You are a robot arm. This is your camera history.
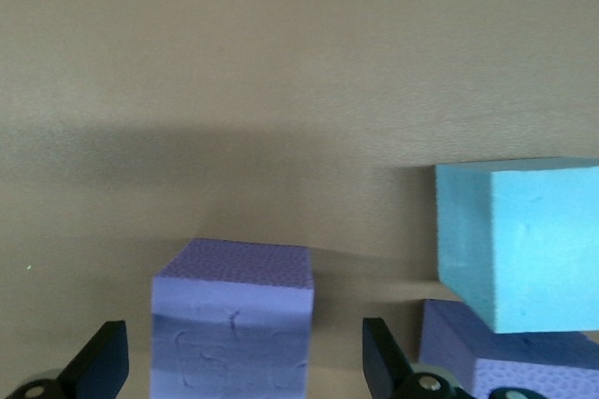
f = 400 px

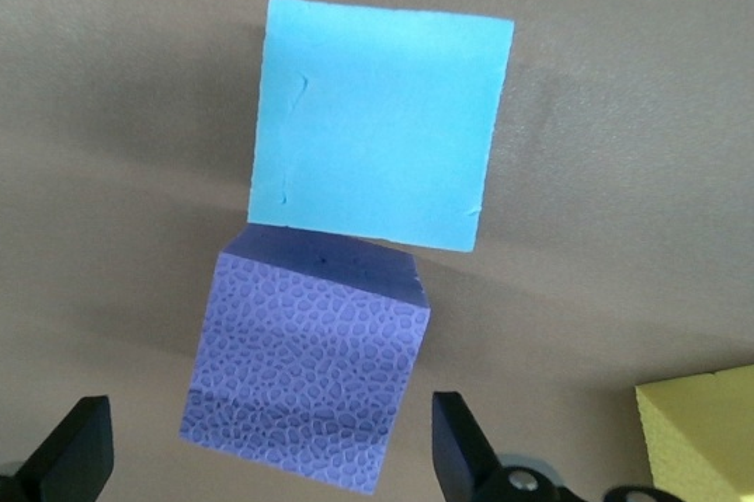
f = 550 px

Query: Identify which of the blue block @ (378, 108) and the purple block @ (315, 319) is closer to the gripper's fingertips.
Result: the purple block
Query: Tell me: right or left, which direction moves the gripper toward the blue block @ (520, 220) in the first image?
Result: right
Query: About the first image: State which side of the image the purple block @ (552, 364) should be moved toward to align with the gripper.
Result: left
